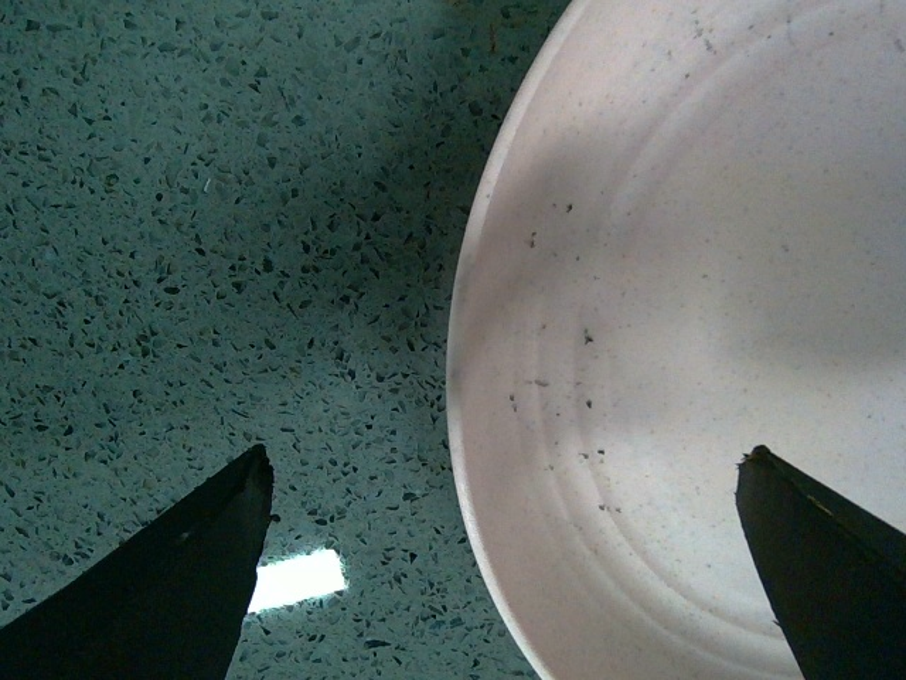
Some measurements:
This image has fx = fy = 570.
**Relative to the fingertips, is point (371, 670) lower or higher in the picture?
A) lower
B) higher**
A)

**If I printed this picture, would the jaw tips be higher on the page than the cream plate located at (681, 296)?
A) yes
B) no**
B)

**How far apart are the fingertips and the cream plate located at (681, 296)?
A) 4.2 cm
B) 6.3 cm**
B)

